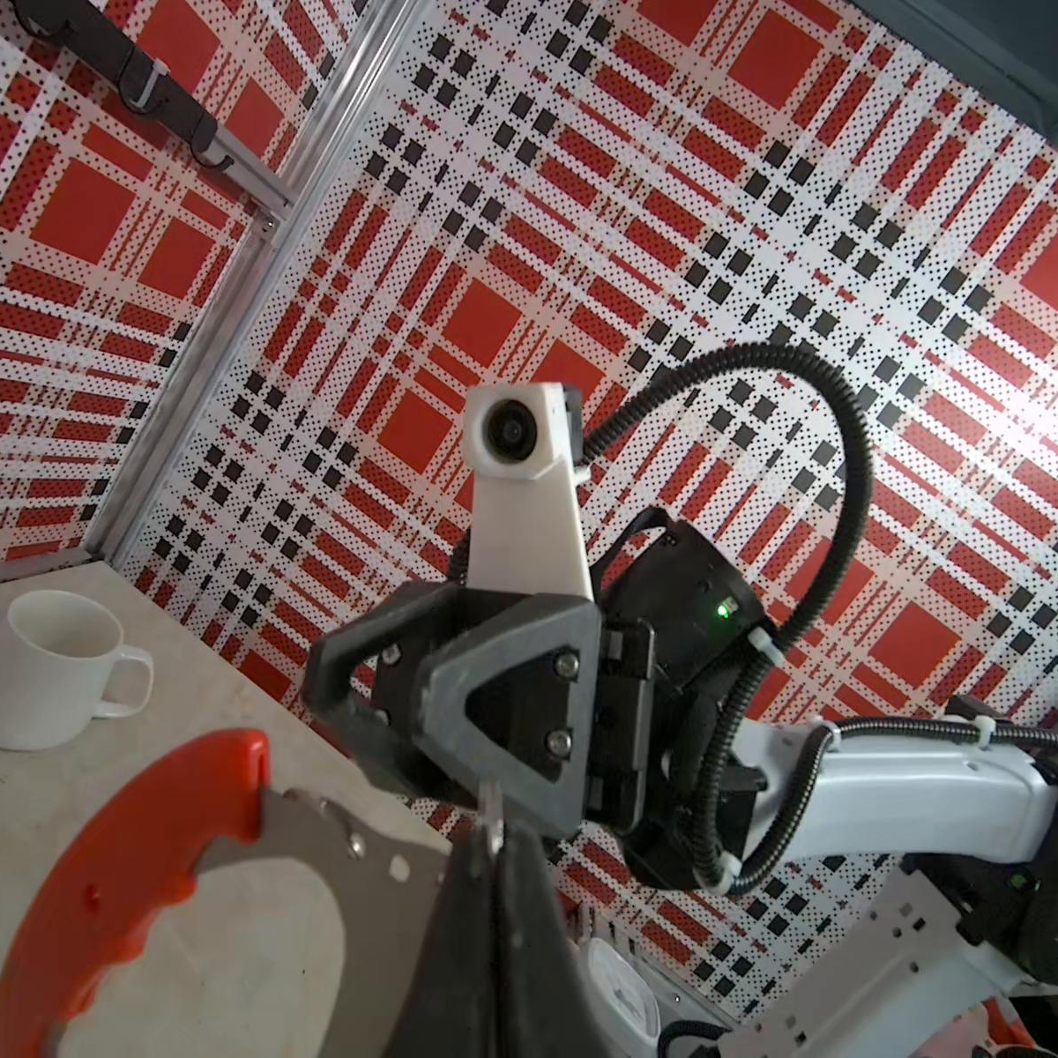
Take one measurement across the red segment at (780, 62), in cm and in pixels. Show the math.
Physical span ≈ 6.6 cm
Edge pixels: (748, 41), (802, 78)
Span in the image = √((802 - 748)² + (78 - 41)²) = 65 px
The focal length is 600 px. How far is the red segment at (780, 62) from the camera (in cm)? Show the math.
Depth = focal length × physical span / span in the image = 600 × 6.6 / 65 = 60.9 cm
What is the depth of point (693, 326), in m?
0.652
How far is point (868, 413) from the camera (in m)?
0.638
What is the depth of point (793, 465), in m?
0.654
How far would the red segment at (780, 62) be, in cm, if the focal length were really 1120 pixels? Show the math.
Depth = focal length × physical span / span in the image = 1120 × 6.6 / 65 = 113.7 cm
